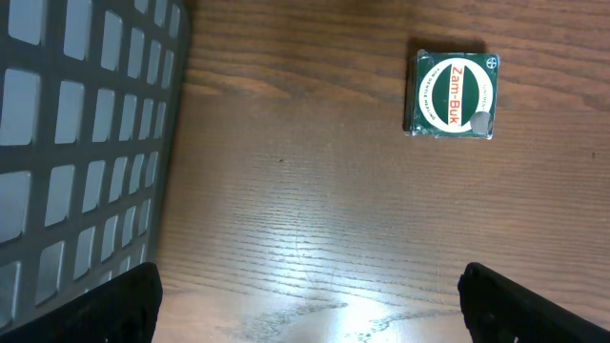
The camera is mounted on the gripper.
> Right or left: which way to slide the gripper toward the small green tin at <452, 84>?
Right
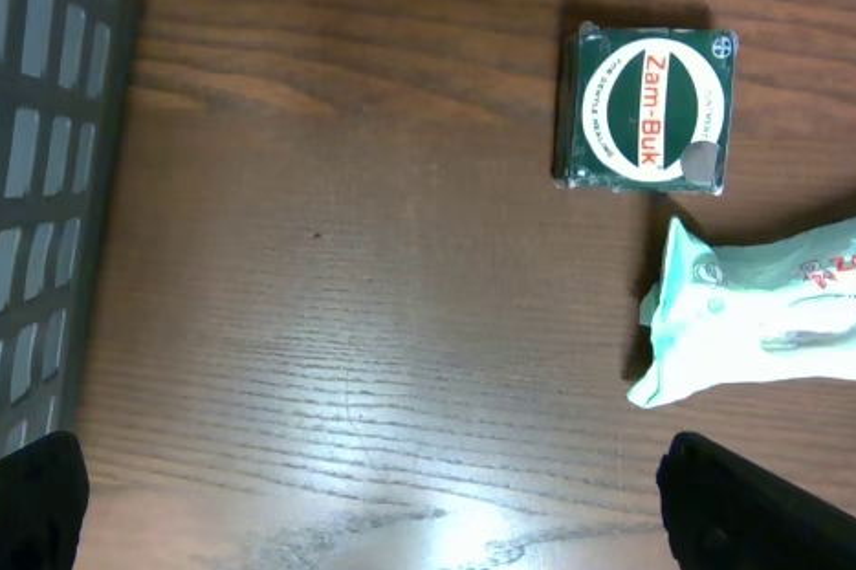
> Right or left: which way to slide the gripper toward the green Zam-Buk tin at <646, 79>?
Right
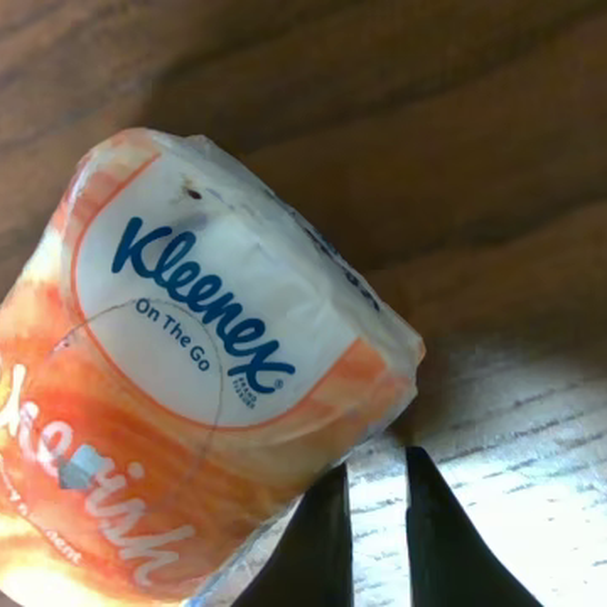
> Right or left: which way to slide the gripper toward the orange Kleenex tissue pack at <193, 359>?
Left
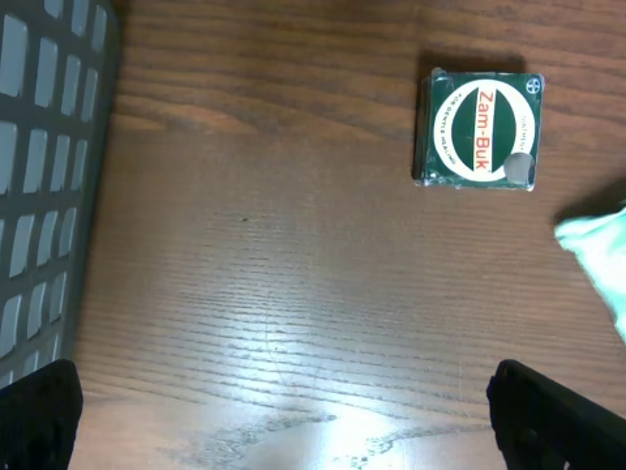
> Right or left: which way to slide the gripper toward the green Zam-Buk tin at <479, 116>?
Right
